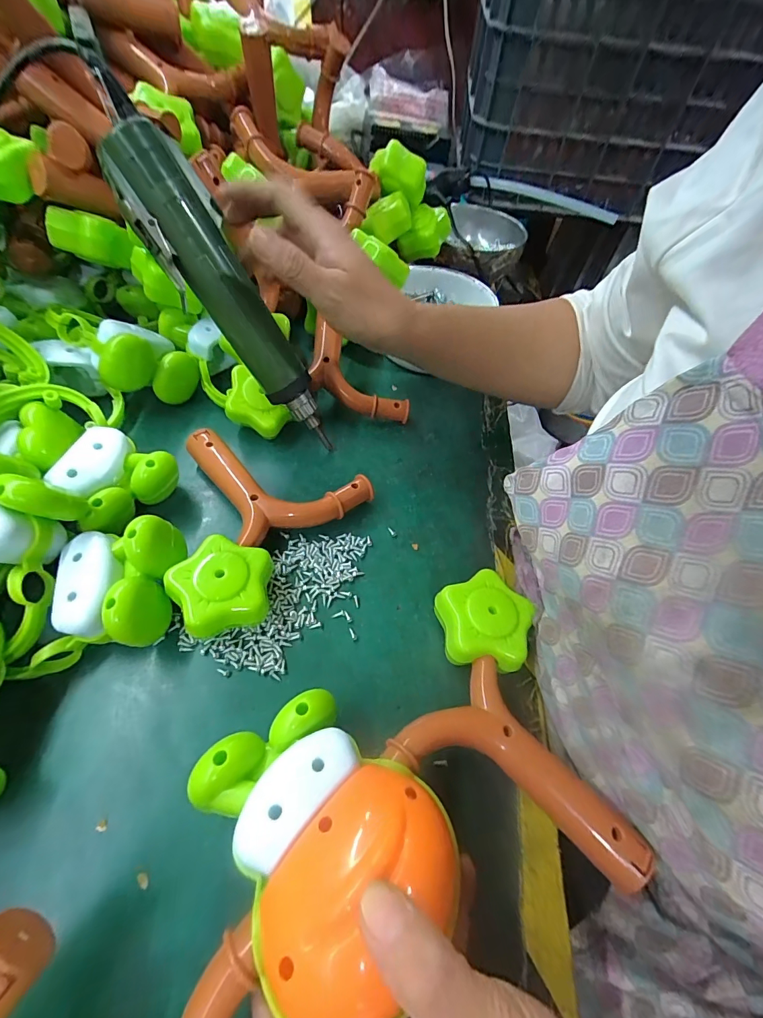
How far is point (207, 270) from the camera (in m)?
0.289
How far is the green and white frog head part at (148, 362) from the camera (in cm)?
37.1
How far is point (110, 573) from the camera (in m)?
0.240
